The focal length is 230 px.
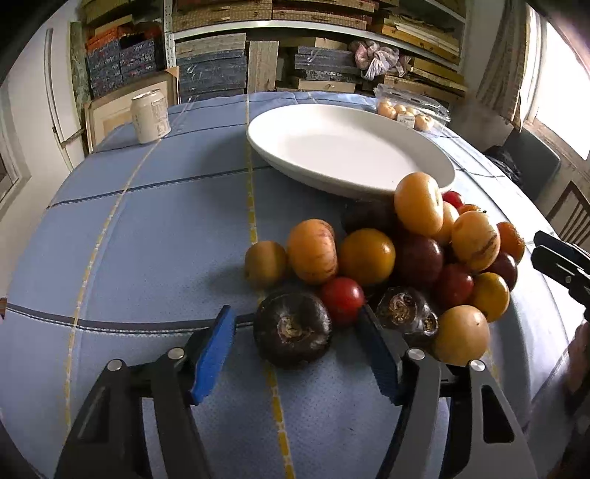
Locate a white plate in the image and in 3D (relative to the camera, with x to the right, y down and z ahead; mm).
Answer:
[332,147], at (47, -134, 272)

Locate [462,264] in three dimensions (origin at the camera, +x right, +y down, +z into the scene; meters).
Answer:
(0.119, 0.009, 0.131)

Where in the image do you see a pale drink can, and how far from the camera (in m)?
(150, 116), 0.263 m

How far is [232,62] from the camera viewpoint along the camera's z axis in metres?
0.892

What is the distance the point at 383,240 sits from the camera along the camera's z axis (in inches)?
5.23

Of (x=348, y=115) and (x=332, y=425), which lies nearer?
(x=332, y=425)

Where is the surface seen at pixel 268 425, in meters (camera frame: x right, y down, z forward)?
(-0.015, 0.092, 0.092)

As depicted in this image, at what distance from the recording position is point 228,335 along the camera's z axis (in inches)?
3.84

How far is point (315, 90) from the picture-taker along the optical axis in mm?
1081

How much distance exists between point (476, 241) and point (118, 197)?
34.6 centimetres

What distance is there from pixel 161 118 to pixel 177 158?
0.399ft

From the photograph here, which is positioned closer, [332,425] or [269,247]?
[332,425]

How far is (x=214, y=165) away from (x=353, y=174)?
16.1 centimetres

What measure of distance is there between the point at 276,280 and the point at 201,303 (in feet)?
0.172

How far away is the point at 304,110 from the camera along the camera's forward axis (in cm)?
30.5

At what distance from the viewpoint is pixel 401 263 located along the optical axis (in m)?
0.137

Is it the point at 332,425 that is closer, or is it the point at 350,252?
the point at 332,425

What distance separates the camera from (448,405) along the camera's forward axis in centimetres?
9.4

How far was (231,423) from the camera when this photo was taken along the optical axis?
9.1 centimetres

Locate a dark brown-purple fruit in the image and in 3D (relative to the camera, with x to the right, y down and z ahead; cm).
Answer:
(293,334), at (-0.1, 4.1, 10.8)
